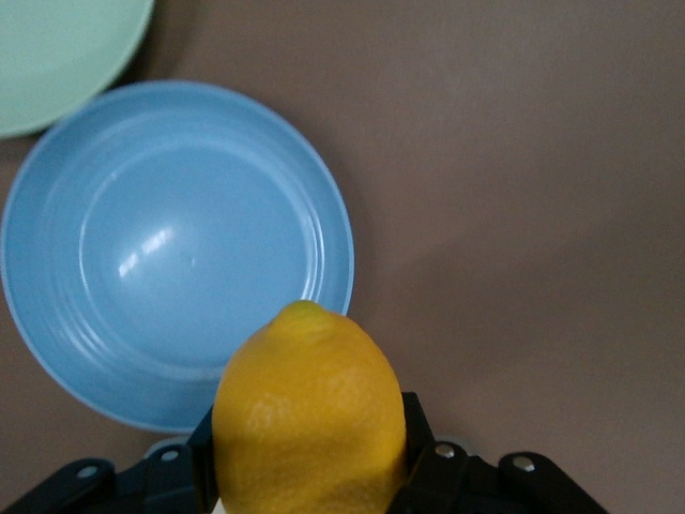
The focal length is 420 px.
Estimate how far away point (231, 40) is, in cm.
24.3
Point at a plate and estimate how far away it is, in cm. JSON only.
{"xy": [172, 213], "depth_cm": 24.1}
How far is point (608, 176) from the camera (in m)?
0.256
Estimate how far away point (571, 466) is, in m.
0.274
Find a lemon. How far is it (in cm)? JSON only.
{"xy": [310, 434], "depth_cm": 10.6}
